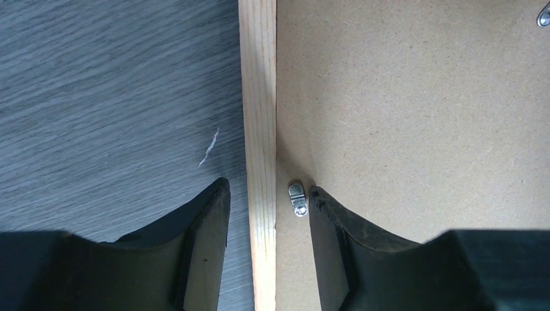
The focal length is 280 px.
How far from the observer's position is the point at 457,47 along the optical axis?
11.9cm

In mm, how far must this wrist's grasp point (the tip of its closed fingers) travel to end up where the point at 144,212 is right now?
75

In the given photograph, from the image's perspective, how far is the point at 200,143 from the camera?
142 millimetres

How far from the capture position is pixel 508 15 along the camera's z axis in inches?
4.49

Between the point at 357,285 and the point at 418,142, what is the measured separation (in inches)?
4.04

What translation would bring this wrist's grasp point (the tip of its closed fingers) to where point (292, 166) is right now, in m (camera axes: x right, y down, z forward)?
(0.013, -0.013, -0.002)

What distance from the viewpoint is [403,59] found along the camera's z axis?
121 mm

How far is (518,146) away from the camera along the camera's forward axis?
147 millimetres

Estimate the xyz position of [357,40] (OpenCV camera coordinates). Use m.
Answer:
(0.035, -0.048, 0.117)

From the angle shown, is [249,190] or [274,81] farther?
[249,190]

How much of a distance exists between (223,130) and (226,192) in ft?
0.10

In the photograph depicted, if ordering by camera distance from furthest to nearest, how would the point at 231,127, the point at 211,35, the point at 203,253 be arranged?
the point at 231,127, the point at 211,35, the point at 203,253

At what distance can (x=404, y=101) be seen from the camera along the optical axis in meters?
0.13

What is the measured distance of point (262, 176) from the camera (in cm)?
13.9

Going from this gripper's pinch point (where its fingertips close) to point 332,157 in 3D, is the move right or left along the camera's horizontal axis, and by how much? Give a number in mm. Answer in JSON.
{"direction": "right", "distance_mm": 33}

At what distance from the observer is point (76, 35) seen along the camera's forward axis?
11.3 cm

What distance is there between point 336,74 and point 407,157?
62mm

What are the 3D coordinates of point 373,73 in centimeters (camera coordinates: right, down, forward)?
(4.4, -3.7, 12.4)

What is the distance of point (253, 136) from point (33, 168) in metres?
0.12

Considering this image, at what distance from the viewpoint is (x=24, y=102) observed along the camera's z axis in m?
0.12

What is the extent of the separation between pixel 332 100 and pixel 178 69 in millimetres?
71

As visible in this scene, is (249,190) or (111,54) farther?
(249,190)

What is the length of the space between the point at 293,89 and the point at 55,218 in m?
0.15

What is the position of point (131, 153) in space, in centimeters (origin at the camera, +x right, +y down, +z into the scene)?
(-7.3, -0.1, 14.2)

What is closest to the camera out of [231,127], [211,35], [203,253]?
[203,253]

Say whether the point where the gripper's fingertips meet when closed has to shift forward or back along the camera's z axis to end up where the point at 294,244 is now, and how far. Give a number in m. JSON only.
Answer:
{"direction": "forward", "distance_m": 0.027}
